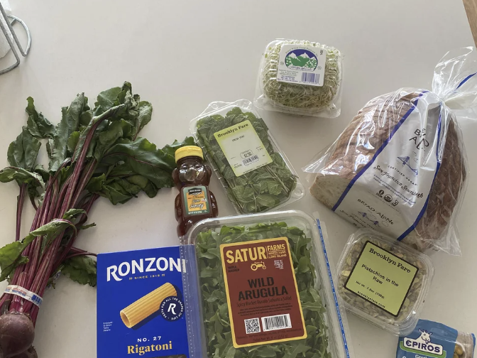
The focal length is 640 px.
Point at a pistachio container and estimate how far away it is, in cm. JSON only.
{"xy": [383, 280], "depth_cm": 76.8}
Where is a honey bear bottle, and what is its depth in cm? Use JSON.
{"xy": [192, 189], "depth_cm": 79.3}
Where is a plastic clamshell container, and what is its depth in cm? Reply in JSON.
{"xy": [280, 356], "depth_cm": 70.9}
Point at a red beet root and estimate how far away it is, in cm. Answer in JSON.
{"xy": [5, 346], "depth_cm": 69.8}
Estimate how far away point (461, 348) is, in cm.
75.9
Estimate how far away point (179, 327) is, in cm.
71.8
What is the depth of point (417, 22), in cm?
97.4
